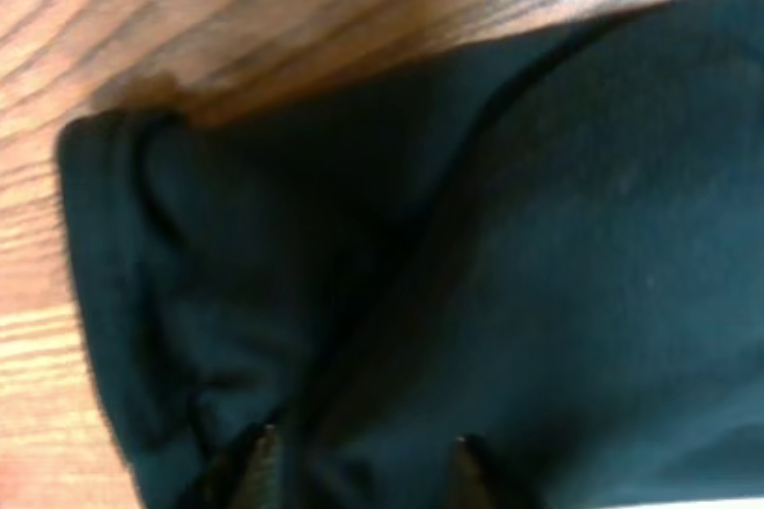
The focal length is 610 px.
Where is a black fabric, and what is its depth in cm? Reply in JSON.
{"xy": [583, 246], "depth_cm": 11.7}
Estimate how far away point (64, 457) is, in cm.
27.4
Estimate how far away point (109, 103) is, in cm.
16.9
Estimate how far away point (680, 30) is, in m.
0.122
